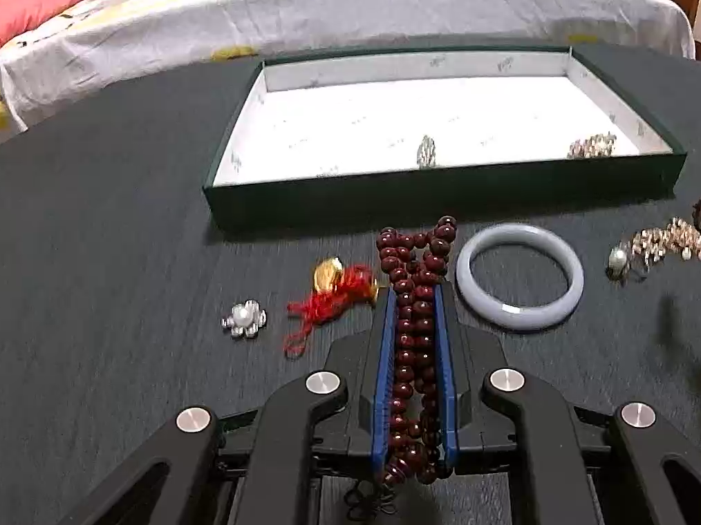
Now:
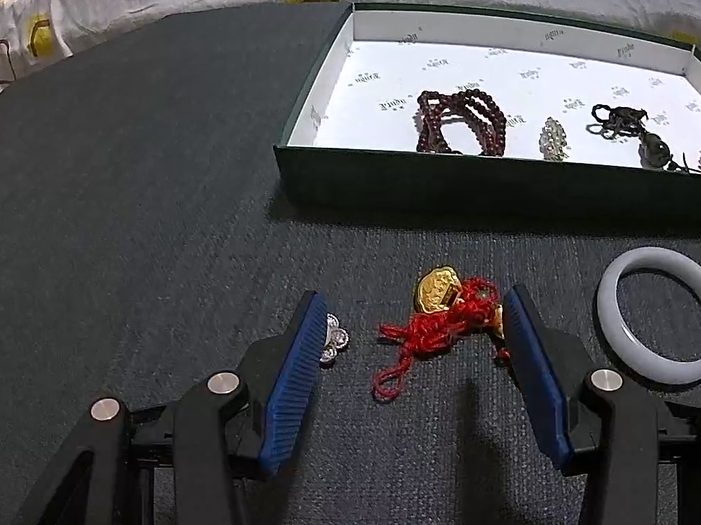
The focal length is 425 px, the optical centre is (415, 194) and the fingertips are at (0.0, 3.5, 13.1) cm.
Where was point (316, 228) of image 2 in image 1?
[241, 245]
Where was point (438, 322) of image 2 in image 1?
[326, 297]
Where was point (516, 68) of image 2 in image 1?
[405, 95]
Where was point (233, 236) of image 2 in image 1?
[179, 259]
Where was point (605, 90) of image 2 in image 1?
[487, 101]
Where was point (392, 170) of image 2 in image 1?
[296, 194]
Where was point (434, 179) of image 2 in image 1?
[330, 196]
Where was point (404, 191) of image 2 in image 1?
[307, 208]
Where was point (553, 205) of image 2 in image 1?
[421, 203]
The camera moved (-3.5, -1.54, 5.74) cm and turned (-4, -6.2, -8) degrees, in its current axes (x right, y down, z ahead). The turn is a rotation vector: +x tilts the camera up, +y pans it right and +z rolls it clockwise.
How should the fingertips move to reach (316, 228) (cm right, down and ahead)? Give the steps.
Same point in image 1: (241, 245)
Lens distortion: small
With the camera's turn undone = (241, 245) rotated by (4, 6.2, 8) degrees = (290, 193)
Shift in y = 193 - 228 = -35 px
Pixels from centre = 193 - 194 = -1 px
Depth = (focal length × move down - pixels from centre × move ahead) / shift = (425 × (-1.54) - (-1) × 5.74) / (-35) = (-654.5 - (-5.74)) / (-35) = -648.76 / (-35) = 18.5 cm
Right of the camera = (x - centre x) × depth / focal length = (316 - 415) × 18.5 / 425 = -4.3 cm
Down from the camera = (y - centre y) × depth / focal length = (228 - 194) × 18.5 / 425 = 1.5 cm
From the fingertips = (right, down, depth) - fingertips = (-4.3, 1.5, 18.5) - (0.0, 3.5, 13.1) = (-4.3, -2.0, 5.4) cm
Between the fingers? no
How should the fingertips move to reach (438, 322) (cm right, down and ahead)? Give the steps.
Same point in image 1: (326, 297)
Lens distortion: too large to triangulate
Estimated depth ≈ 14.9 cm
Right of the camera = (x - centre x) × depth / focal length = (438 - 415) × 14.9 / 425 = 0.8 cm
Down from the camera = (y - centre y) × depth / focal length = (322 - 194) × 14.9 / 425 = 4.5 cm
From the fingertips = (right, down, depth) - fingertips = (0.8, 4.5, 14.9) - (0.0, 3.5, 13.1) = (0.8, 1.0, 1.8) cm
Between the fingers? maybe
